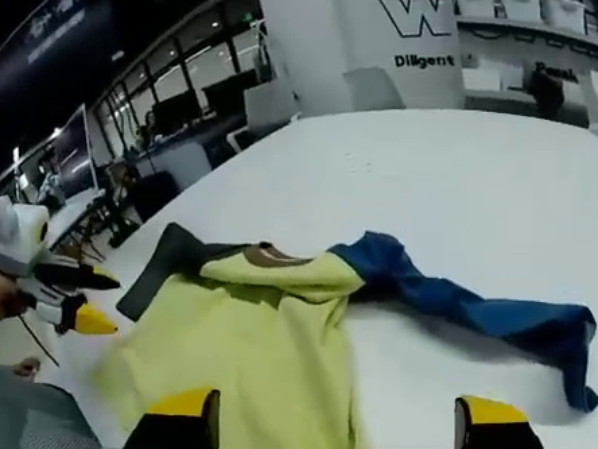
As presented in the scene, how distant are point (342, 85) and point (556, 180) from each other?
2.29m

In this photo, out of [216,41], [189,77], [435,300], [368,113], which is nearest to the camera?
[435,300]

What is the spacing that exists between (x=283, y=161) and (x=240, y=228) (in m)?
0.31

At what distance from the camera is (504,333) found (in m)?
0.16

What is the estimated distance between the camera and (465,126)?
2.231 feet

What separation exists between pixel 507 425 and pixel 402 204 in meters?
0.36

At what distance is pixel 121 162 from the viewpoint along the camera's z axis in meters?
4.20

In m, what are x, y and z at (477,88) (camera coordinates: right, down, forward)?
(1.188, -1.013, 1.537)

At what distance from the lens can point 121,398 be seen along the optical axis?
227 mm

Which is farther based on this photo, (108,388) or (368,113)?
(368,113)

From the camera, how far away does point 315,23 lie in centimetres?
209.6

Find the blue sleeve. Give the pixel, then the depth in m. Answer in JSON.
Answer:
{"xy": [496, 318], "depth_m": 0.167}

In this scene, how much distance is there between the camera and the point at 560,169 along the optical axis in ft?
1.25

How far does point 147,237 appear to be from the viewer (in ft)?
1.89

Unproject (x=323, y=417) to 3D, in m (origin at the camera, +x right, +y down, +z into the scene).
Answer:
(0.015, 0.139, 0.171)

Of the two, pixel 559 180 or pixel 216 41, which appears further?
pixel 216 41

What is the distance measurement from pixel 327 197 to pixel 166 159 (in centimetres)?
232.9

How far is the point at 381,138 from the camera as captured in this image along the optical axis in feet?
2.29
